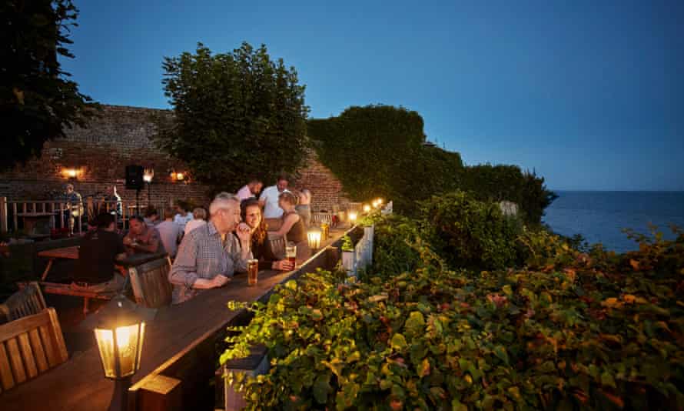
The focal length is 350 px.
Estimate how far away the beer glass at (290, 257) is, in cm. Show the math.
Edge pixels: (291, 242), (291, 269)
True size ≈ 23.8 cm
Apparent size = 269 − 242 = 27 px
Distance from the camera = focal length × true size / apparent size = 350 × 23.8 / 27 = 308.5 cm
